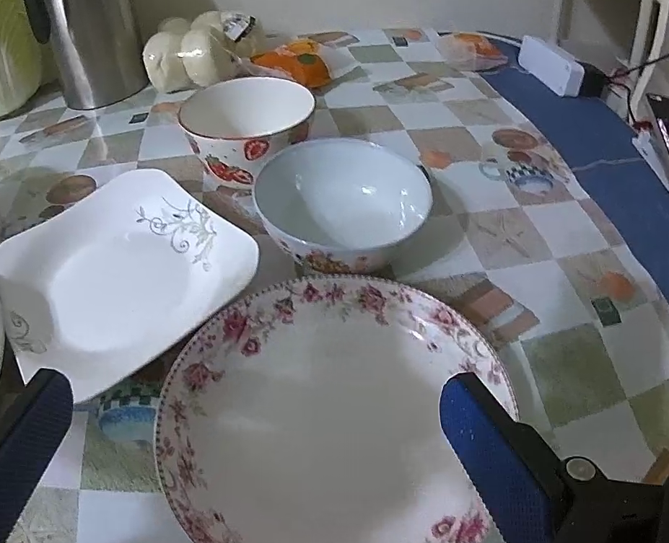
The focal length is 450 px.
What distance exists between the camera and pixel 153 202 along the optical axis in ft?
1.041

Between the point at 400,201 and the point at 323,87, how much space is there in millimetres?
259

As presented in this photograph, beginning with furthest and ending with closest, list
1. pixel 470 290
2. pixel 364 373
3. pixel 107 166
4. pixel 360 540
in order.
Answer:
pixel 107 166, pixel 470 290, pixel 364 373, pixel 360 540

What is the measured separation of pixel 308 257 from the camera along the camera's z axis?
0.253 meters

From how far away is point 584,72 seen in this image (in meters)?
0.491

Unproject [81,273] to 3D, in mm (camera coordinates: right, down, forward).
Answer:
(-181, 4, 283)

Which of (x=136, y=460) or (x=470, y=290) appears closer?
(x=136, y=460)

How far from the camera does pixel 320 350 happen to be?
0.827ft

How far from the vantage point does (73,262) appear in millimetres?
290

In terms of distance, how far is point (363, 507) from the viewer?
0.194 m

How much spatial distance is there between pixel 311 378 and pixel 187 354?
69 millimetres

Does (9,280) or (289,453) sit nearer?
(289,453)

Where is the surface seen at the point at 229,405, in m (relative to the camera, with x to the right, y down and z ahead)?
(-0.054, 0.072, 0.225)

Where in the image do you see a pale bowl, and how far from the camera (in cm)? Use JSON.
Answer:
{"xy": [343, 204], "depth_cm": 32.1}

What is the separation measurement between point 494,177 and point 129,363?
1.085ft

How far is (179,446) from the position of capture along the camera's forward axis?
7.70 inches

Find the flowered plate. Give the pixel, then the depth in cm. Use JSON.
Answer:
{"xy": [332, 435], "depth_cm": 22.0}

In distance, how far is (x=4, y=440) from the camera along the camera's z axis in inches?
2.54

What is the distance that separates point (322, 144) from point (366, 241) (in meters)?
0.077

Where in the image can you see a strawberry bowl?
(245, 132)
